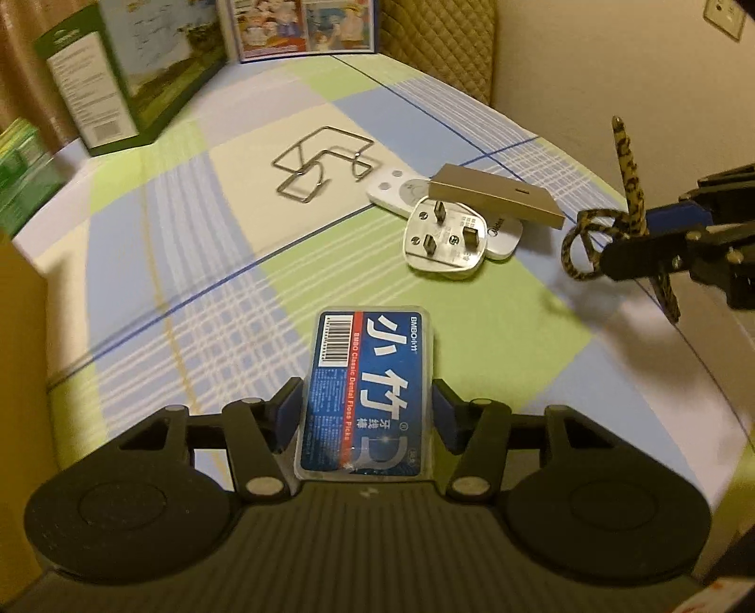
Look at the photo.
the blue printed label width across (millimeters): 47
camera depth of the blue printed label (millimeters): 132
